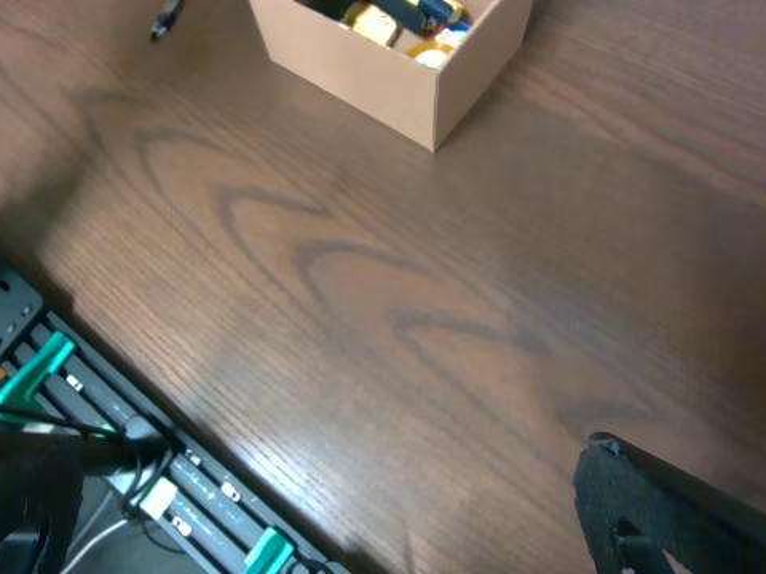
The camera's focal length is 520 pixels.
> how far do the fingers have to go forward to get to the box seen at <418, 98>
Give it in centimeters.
34.2 cm more.
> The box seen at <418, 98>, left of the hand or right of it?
My answer: right.
